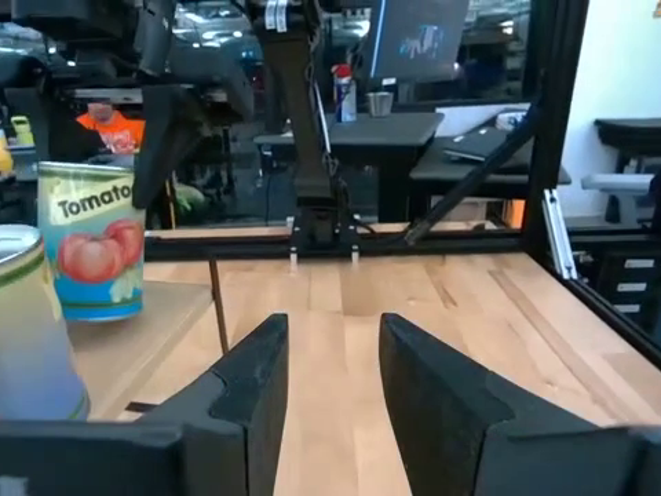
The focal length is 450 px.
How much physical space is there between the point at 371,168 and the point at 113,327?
2.967ft

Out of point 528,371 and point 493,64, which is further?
point 493,64

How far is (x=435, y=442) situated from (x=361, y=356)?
0.458 m

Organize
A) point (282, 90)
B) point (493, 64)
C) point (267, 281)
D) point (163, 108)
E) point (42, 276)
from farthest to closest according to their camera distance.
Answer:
point (493, 64) > point (267, 281) > point (282, 90) > point (163, 108) > point (42, 276)

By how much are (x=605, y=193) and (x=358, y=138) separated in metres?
0.808

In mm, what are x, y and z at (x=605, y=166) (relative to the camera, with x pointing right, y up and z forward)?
(1765, 528, 3036)

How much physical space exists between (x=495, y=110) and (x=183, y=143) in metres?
3.366

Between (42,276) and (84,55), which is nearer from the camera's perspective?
(42,276)

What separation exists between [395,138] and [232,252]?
0.545m

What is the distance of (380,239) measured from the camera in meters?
0.813

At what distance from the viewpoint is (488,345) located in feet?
1.787

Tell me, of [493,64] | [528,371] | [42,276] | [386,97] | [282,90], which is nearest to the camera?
[42,276]

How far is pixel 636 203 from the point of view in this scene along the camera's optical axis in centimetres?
137.2

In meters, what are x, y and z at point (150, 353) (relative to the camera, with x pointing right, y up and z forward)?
(-0.116, -0.068, 0.276)

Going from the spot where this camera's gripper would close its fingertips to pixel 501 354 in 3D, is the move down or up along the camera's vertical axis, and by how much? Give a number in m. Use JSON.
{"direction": "down", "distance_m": 0.101}

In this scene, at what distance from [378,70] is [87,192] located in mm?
884

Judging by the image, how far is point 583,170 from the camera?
3.053 meters

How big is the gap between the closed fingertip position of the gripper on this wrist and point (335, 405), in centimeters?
36.2

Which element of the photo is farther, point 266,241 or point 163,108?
point 266,241

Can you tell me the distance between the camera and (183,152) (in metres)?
0.308

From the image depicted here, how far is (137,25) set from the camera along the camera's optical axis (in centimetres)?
27.3

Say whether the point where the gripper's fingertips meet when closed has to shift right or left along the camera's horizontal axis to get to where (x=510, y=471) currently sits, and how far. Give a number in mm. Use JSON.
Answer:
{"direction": "right", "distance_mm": 22}

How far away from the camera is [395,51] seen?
105.3cm

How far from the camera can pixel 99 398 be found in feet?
0.772

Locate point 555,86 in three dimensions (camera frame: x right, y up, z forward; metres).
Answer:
(0.330, 0.238, 0.688)

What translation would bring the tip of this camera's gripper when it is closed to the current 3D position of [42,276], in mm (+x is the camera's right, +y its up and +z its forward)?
(-129, 8, 78)

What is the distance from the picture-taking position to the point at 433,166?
115.3 centimetres
